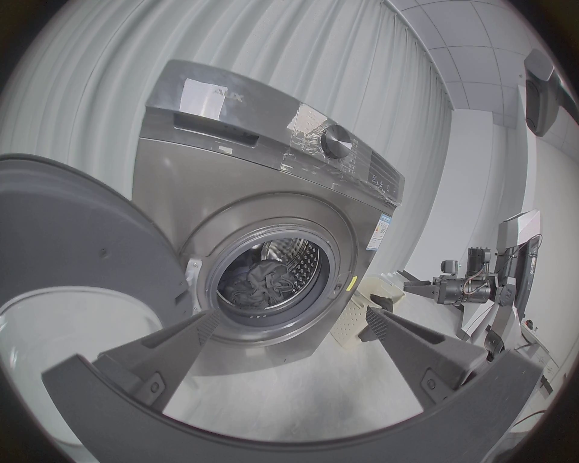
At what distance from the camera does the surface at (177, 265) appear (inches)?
Approximately 7.0 inches.
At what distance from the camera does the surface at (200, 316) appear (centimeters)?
Approximately 7.8 centimeters.
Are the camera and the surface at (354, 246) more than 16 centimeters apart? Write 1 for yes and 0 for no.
1
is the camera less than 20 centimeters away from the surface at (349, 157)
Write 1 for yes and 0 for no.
0
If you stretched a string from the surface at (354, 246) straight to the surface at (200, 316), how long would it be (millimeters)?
Approximately 394 millimeters.
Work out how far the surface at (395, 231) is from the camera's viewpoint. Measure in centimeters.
Approximately 152.6 centimeters.
